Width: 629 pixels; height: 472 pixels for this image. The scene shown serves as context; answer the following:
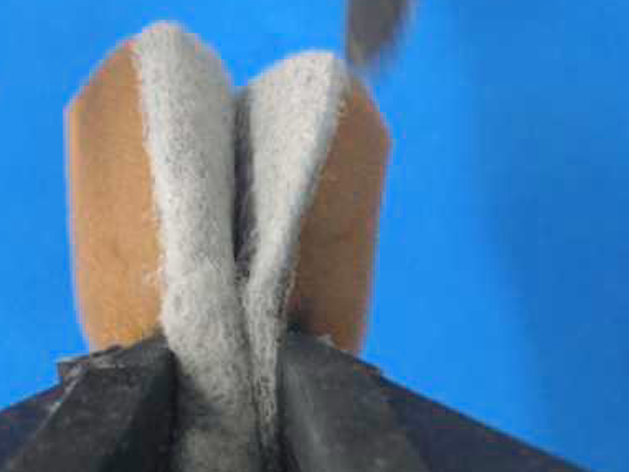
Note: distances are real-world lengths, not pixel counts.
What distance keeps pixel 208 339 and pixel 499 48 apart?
0.258 meters

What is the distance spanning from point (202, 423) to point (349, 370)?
31 mm

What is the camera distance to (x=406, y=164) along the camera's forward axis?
35.6 cm

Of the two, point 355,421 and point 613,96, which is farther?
point 613,96

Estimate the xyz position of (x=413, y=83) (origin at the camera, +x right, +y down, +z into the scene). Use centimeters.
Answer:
(3.3, -5.1, 37.0)

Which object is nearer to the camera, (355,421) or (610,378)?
(355,421)

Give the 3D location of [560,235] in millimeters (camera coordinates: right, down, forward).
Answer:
(78, 0, 348)

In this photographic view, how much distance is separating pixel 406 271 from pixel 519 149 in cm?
5.9

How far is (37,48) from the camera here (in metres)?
0.368

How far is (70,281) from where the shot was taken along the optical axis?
1.082 ft

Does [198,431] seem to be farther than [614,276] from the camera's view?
No

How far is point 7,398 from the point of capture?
1.022ft

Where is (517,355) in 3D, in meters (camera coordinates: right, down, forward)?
(0.062, 0.037, 0.329)

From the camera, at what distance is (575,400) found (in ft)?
1.062

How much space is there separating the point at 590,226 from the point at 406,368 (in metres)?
0.078

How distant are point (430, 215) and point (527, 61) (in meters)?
0.069

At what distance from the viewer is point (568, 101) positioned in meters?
0.370

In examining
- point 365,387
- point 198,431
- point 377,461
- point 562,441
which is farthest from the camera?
point 562,441

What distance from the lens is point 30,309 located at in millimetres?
325

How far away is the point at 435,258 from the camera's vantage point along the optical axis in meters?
0.341

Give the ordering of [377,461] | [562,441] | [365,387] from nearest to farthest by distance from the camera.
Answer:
[377,461] → [365,387] → [562,441]

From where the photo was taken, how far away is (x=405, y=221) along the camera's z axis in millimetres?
346

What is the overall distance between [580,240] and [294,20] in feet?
0.403
